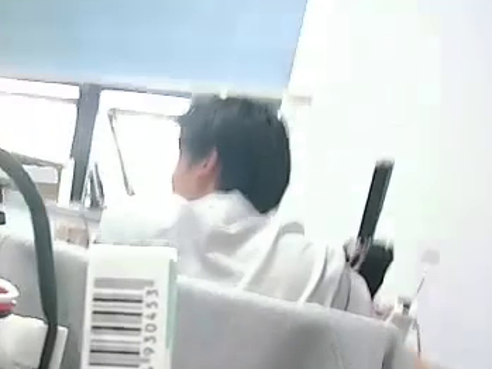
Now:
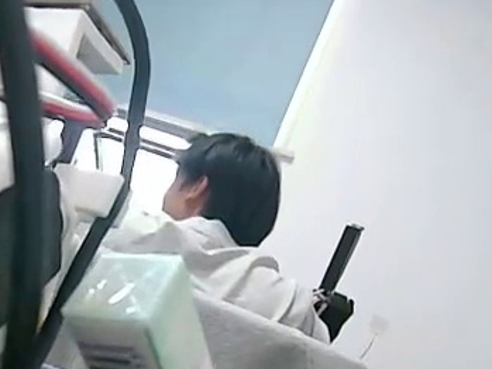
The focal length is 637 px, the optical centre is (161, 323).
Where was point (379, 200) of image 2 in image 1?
[408, 135]
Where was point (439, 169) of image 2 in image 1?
[464, 91]
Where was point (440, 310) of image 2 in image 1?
[490, 236]
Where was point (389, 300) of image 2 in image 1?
[436, 236]
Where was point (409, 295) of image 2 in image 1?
[455, 226]
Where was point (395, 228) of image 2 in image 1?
[429, 161]
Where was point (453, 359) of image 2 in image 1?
out of view
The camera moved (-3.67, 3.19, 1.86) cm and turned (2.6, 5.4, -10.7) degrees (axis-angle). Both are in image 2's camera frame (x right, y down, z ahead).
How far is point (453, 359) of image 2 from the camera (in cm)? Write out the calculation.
Match in image 1: out of view, so can't triangulate
Depth ≈ 163.0 cm
